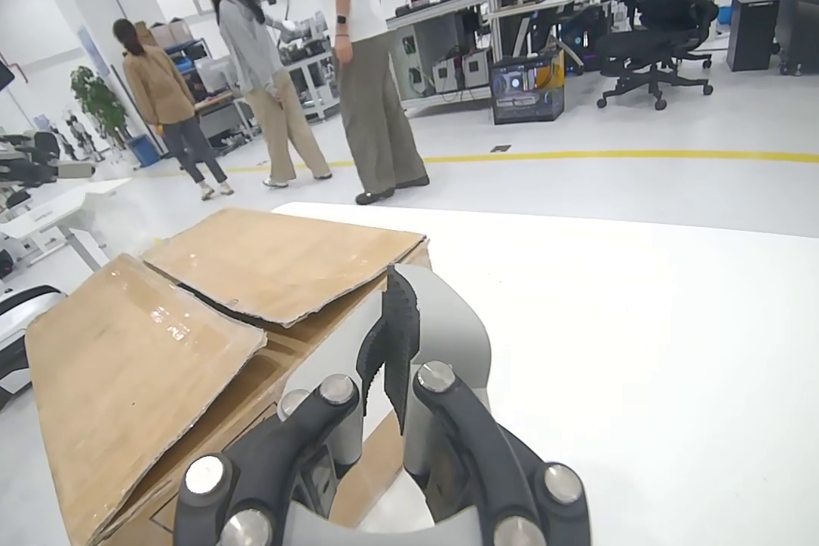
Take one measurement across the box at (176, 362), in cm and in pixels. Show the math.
Real size ≈ 25.2 cm
Opposite edges: (61, 511), (291, 216)
Size in the image = √((291 - 61)² + (511 - 216)²) = 374 px
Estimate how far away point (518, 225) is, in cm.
52.5
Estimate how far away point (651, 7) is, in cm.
222.3
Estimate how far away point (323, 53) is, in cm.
441.3
